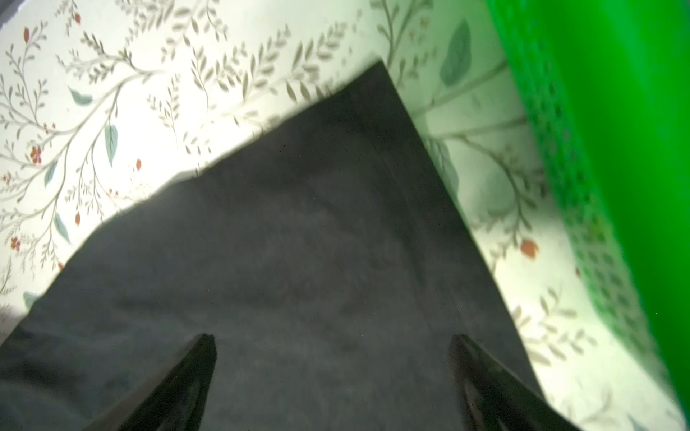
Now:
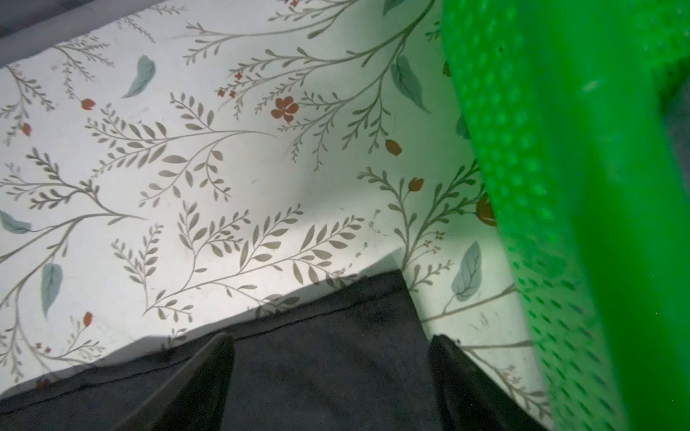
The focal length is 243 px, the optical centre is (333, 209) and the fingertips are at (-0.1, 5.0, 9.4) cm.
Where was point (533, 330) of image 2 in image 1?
[528, 104]
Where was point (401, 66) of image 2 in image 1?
out of view
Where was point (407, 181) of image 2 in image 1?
out of view
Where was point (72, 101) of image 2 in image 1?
out of view
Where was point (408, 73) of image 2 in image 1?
out of view
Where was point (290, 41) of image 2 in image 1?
out of view
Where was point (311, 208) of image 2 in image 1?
[298, 26]
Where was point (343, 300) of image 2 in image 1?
[331, 110]
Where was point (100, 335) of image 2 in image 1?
[148, 176]
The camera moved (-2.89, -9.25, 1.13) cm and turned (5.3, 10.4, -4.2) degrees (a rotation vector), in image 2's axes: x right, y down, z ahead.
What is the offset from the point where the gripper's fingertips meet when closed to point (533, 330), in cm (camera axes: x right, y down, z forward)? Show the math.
Match in image 1: (528, 104)
Lens distortion: small
Corrected for the turn = (528, 104) rotated by (-5.3, -10.4, 4.2) degrees = (465, 151)
Shift in y = 151 - 330 = -179 px
Pixels from centre = 151 - 209 = -58 px
Depth = (focal length * move down - pixels from centre * move ahead) / shift = (243 * (-9.25) - (-58) * 1.13) / (-179) = (-2247.75 - (-65.54)) / (-179) = -2182.21 / (-179) = 12.2 cm
Right of the camera ≈ 10.1 cm
Down from the camera ≈ 5.7 cm
Offset = (right, down, depth) - fingertips = (10.1, 5.7, 12.2) - (-0.1, 5.0, 9.4) = (10.2, 0.7, 2.8) cm
Between the fingers? no
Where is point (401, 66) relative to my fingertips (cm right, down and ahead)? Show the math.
Match in image 1: out of view, so can't triangulate
Depth by eye ≈ 13.7 cm
Right of the camera ≈ 3.8 cm
Down from the camera ≈ -7.6 cm
Offset = (right, down, depth) - fingertips = (3.8, -7.6, 13.7) - (-0.1, 5.0, 9.4) = (3.9, -12.6, 4.3) cm
Between the fingers? no
